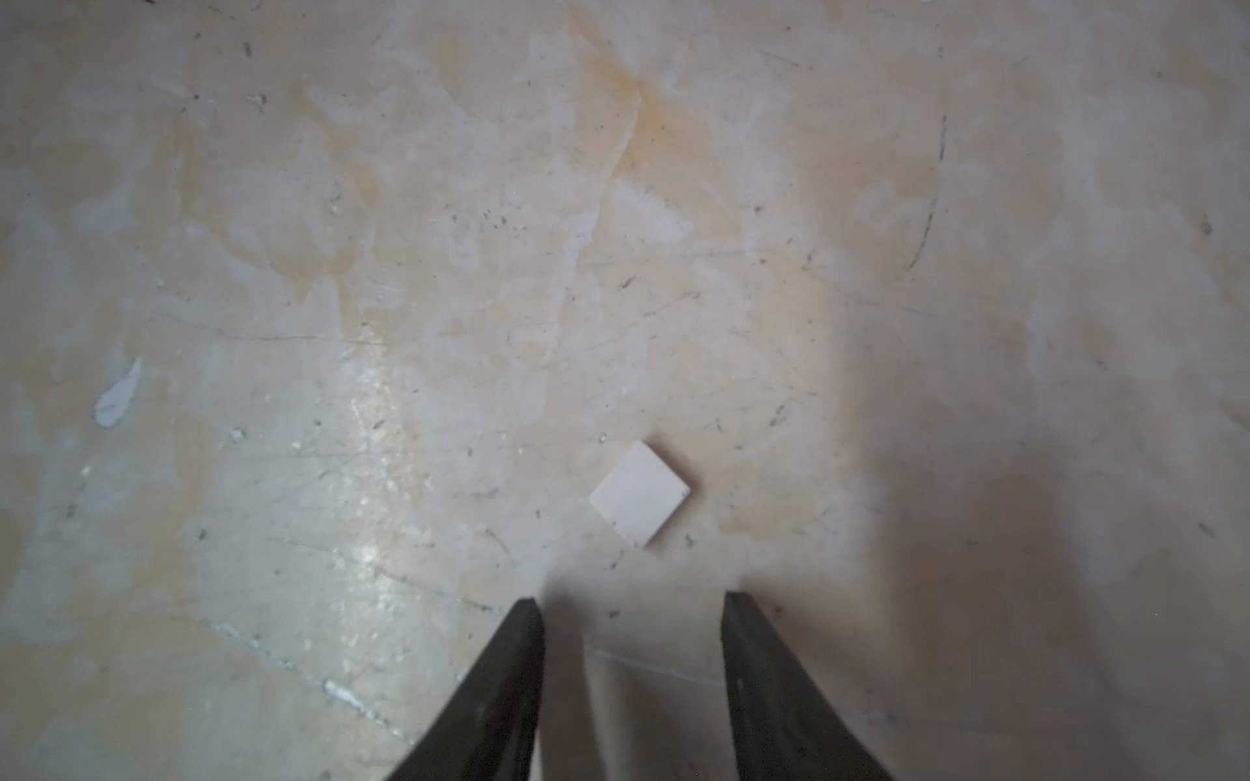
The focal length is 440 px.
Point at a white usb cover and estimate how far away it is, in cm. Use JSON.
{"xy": [640, 494], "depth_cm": 10.3}
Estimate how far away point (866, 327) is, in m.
0.113
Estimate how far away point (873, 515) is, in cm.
10.4
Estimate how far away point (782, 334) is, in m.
0.113
